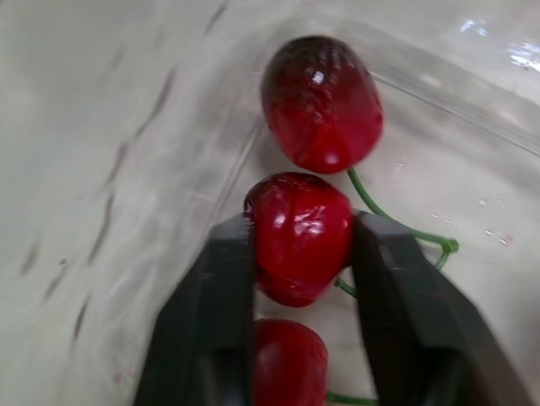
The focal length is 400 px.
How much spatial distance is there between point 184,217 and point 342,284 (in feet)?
0.16

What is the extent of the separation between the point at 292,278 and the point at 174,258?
0.04m

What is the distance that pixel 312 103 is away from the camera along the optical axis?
85 mm

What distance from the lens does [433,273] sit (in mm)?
72

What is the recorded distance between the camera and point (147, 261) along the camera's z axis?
0.11 meters

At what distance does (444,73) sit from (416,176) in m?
0.03

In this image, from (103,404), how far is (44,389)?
1.7 centimetres

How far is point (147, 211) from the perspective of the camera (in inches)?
4.47

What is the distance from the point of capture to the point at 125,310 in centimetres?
11.4

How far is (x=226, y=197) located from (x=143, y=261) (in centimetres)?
2.9

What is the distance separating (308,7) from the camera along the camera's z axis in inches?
4.33

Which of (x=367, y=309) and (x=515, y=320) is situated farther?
(x=515, y=320)

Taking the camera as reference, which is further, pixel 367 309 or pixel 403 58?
pixel 403 58

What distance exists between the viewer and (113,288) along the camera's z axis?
0.373 feet

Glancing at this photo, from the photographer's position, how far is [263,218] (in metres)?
0.09

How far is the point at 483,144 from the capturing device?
0.11 metres

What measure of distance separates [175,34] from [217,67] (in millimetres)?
15

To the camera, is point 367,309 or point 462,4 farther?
point 462,4

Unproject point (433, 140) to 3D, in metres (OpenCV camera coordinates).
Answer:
(0.046, -0.018, 0.113)

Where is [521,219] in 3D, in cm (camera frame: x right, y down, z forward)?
(7.0, 0.5, 11.3)

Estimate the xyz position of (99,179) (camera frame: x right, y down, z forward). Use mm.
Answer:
(-48, -7, 112)
